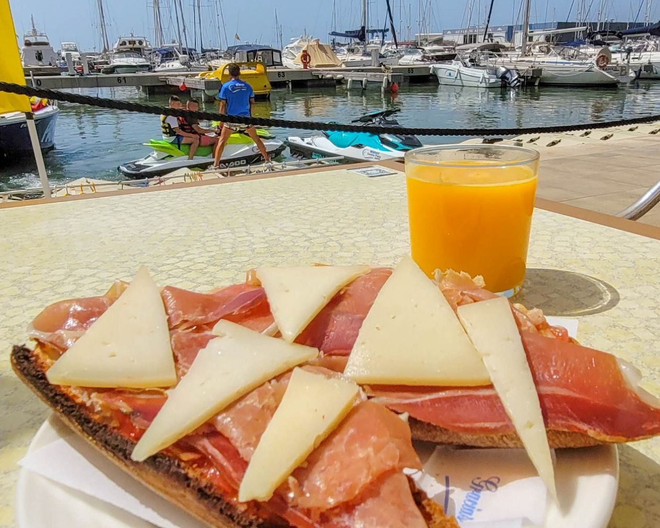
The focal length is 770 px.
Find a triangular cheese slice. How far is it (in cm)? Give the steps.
Pixel: (509, 376)
Opposite edges: (482, 301), (555, 497)
Span in pixels = √((555 - 482)² + (497 - 301)²) = 209 px
True span ≈ 8.2 cm
Depth = focal length × true span / span in pixels = 770 × 8.2 / 209 = 30.2 cm
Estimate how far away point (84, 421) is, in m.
0.306
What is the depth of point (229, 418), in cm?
29.4
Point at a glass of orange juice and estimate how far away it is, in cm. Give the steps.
Pixel: (472, 210)
Opposite edges: (449, 146), (507, 295)
Span in pixels = √((507 - 449)² + (295 - 146)²) = 160 px
True span ≈ 9.7 cm
Depth = focal length × true span / span in pixels = 770 × 9.7 / 160 = 46.7 cm
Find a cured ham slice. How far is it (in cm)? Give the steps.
Pixel: (353, 458)
Opposite edges: (292, 502), (404, 422)
Span in pixels = √((404 - 292)² + (502 - 422)²) = 138 px
True span ≈ 5.0 cm
Depth = focal length × true span / span in pixels = 770 × 5.0 / 138 = 27.9 cm
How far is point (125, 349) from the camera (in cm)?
31.8
